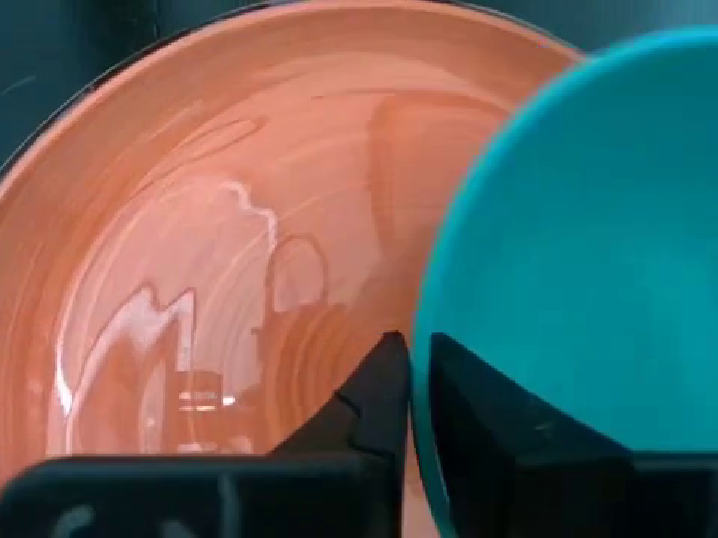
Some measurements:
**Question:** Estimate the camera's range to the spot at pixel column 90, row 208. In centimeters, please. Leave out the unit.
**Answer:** 12.6

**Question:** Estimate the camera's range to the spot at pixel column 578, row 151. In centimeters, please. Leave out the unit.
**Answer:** 11.7

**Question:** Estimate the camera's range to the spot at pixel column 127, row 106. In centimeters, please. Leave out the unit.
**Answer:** 12.5

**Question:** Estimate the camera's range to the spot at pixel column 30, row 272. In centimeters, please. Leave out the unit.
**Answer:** 12.3

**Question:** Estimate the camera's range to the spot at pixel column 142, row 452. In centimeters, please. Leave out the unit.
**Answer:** 12.7

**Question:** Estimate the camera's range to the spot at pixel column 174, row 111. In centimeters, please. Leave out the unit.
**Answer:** 13.0

